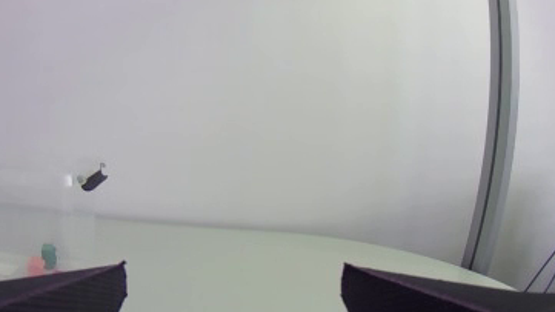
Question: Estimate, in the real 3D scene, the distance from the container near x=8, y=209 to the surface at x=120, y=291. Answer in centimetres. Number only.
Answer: 37.5

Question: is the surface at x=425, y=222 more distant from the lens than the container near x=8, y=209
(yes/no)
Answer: Yes.

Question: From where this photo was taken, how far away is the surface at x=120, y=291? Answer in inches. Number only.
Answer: 3.5

